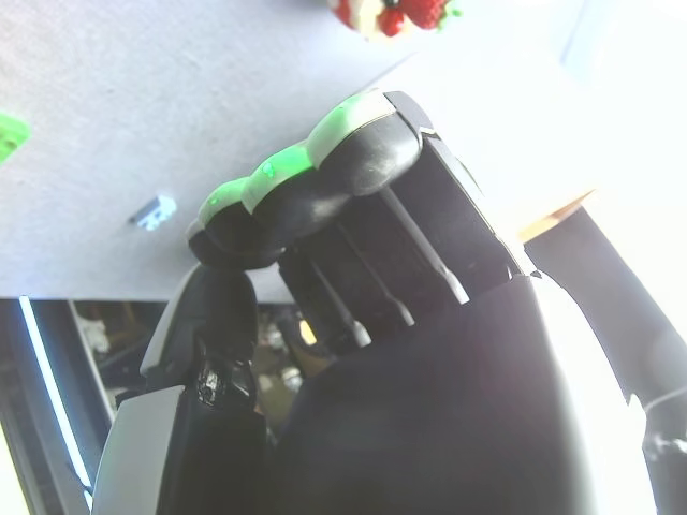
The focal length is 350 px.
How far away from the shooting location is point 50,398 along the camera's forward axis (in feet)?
1.517

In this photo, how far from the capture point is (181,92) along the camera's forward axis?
21.6 centimetres

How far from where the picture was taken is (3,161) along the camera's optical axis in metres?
0.195

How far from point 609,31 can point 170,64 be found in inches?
15.45

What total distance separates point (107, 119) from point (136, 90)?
2.6cm

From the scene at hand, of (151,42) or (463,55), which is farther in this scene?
(463,55)

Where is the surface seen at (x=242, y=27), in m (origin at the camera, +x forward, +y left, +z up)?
(0.198, 0.071, 0.140)

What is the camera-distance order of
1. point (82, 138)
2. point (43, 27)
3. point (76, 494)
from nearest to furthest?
1. point (43, 27)
2. point (82, 138)
3. point (76, 494)

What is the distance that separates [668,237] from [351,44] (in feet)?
1.566

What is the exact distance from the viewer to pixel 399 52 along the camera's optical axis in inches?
10.89

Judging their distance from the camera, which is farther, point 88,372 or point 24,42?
point 88,372

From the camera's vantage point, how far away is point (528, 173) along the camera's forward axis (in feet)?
0.833

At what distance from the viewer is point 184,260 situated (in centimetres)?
39.9

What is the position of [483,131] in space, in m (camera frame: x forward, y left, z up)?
(0.265, -0.087, 0.107)

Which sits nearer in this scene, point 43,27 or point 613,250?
point 43,27

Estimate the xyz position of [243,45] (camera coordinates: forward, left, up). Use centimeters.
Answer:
(20.8, 7.4, 13.6)

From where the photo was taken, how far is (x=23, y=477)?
39.3 centimetres

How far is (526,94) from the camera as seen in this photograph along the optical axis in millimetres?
261

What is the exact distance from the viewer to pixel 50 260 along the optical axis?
28.6 centimetres

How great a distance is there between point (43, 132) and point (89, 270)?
17.2 centimetres

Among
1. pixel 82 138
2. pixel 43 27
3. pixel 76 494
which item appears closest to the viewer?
pixel 43 27

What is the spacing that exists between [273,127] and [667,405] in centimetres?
65.7

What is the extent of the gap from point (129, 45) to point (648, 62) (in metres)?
0.420
